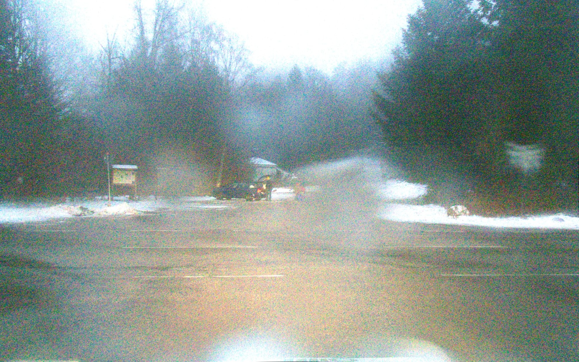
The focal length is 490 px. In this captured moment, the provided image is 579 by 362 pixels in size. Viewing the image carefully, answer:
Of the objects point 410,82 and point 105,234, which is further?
point 410,82

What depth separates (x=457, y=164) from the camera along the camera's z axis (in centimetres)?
3626

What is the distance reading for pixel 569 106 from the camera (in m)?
29.7

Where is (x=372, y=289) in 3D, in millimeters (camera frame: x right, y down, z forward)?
(1092, 1488, 6816)

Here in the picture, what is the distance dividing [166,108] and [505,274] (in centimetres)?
2888

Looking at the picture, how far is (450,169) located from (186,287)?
32.6m

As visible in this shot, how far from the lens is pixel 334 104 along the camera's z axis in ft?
223

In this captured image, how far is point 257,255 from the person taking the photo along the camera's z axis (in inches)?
384

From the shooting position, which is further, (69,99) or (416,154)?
(416,154)

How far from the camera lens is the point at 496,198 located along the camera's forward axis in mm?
22849

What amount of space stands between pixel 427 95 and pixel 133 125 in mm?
21320

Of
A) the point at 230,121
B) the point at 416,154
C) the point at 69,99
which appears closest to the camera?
the point at 69,99

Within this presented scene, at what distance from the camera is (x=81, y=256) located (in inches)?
374

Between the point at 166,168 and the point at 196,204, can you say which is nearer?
the point at 196,204

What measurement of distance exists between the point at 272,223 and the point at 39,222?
808 cm

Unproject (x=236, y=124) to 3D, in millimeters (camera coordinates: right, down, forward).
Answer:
(-4835, -4317, 40901)

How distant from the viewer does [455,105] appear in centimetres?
3305

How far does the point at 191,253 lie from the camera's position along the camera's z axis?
987cm

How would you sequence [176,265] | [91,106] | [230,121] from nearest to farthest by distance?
1. [176,265]
2. [91,106]
3. [230,121]

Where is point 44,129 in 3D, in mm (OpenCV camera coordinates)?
(-13307, -2439, 25911)

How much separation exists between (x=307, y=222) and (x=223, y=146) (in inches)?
1025

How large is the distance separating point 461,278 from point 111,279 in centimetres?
547

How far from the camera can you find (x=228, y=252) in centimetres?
1011
